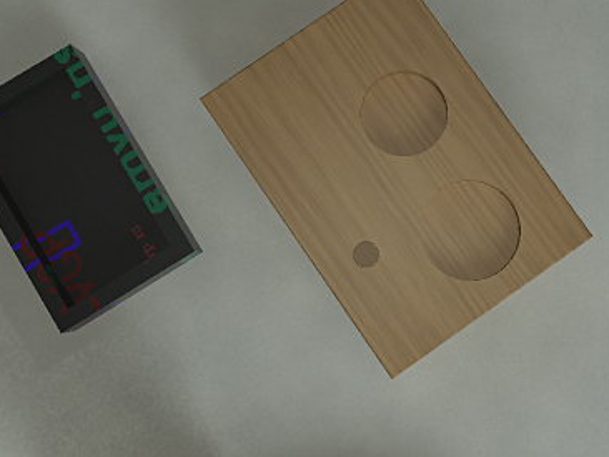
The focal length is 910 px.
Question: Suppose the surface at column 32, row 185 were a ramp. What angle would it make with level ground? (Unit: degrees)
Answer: 0°

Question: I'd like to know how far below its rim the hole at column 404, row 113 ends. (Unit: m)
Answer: 0.004 meters

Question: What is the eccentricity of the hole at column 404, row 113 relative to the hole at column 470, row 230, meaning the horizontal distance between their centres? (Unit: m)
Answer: 0.037 meters

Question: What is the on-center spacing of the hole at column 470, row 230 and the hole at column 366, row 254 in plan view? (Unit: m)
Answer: 0.029 meters

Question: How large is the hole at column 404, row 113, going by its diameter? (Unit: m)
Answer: 0.024 meters

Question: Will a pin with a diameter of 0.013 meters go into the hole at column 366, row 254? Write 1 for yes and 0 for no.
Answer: 0

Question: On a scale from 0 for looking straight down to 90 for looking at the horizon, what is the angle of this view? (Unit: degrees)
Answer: 5°

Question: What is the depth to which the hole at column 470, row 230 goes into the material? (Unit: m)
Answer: 0.003 meters

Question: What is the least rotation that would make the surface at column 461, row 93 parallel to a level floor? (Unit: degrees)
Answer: 0°

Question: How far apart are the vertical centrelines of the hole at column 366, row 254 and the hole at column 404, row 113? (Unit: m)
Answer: 0.041 meters

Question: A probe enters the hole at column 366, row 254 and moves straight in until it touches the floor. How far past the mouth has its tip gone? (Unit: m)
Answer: 0.007 meters

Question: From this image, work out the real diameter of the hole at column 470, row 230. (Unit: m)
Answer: 0.028 meters

